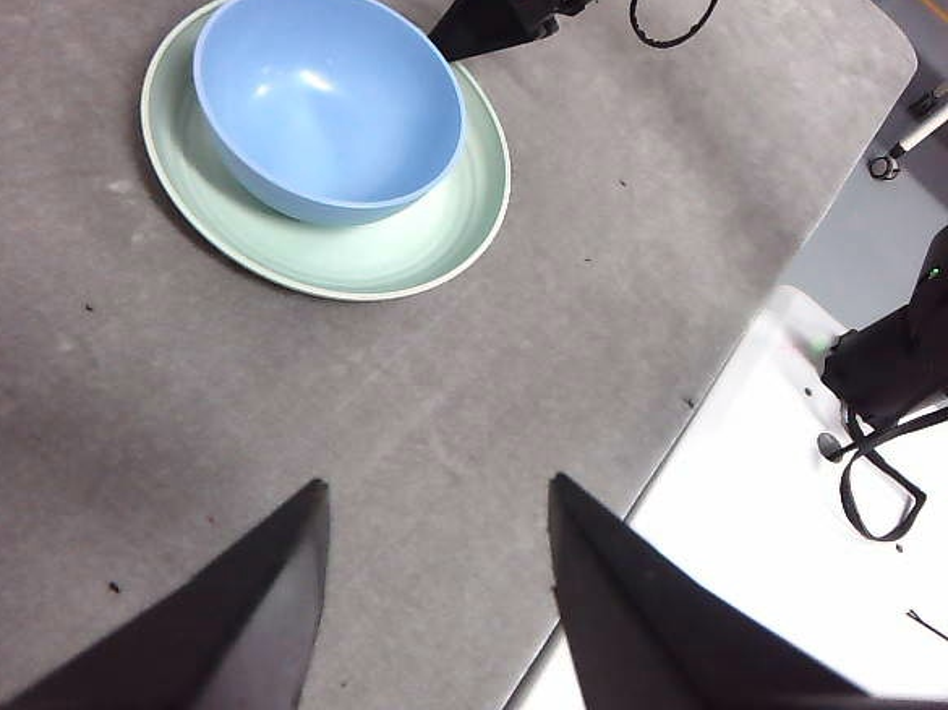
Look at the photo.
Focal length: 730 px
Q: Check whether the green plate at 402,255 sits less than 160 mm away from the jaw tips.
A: no
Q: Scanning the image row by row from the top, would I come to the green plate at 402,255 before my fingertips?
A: yes
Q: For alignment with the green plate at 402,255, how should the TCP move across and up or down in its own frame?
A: left 23 mm; down 37 mm
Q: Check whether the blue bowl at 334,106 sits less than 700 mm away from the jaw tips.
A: yes
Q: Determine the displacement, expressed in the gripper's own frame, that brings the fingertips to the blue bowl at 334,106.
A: left 64 mm; up 38 mm; forward 348 mm
